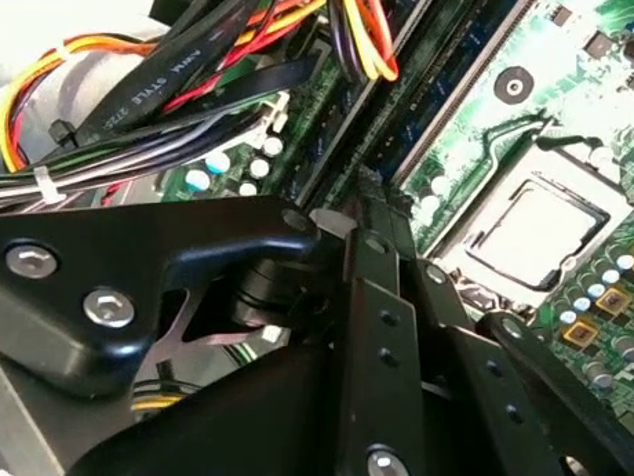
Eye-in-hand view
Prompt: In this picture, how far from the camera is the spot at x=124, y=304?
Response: 7.3 centimetres.

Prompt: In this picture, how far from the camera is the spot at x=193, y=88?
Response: 11.4 centimetres.

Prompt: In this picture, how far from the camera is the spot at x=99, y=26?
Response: 17.9 centimetres.

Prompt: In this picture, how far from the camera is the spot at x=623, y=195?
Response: 17.9 centimetres.

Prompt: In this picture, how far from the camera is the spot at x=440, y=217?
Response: 18.9 centimetres.

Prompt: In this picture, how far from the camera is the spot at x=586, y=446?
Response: 9.6 centimetres.

